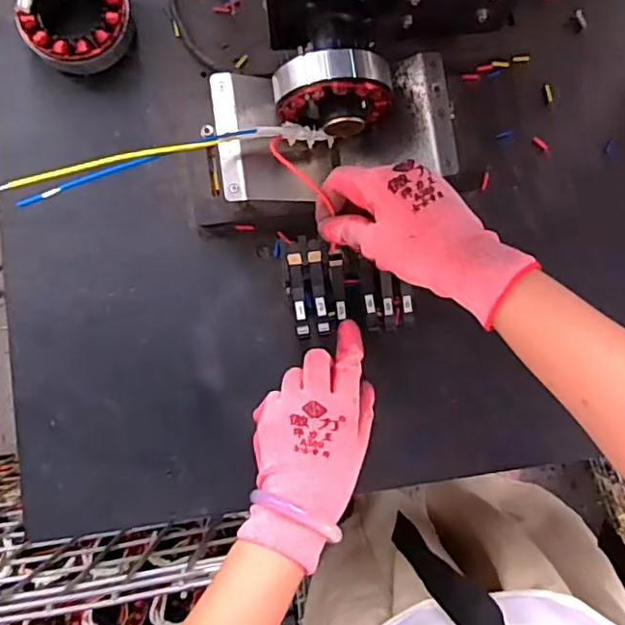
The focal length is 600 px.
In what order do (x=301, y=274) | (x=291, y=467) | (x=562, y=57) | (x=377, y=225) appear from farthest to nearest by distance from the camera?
(x=562, y=57) → (x=301, y=274) → (x=291, y=467) → (x=377, y=225)

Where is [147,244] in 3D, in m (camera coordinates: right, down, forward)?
(-0.136, -0.058, 0.507)

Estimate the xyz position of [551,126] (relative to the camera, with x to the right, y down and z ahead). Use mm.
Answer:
(215, -168, 525)

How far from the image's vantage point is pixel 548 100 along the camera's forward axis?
1.727ft

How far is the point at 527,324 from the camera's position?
33.8cm

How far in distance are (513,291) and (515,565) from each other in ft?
1.095

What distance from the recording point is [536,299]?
332 mm

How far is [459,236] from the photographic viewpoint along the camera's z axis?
35.4 centimetres

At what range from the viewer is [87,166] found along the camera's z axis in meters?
0.382

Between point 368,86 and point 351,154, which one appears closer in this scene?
point 368,86

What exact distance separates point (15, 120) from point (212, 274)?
21.2 centimetres

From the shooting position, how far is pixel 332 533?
1.377 ft

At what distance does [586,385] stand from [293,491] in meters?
0.203

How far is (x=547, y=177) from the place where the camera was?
0.521 metres

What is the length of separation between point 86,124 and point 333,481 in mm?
363

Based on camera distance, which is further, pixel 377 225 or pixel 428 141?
pixel 428 141

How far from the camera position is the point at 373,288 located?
481 mm

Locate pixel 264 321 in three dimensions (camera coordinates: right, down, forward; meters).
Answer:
(-0.040, 0.007, 0.519)

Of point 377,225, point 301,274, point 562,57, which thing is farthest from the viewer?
point 562,57

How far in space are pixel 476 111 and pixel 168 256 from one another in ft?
0.978

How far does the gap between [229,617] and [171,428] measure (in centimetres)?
16.3

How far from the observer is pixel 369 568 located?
0.697 metres
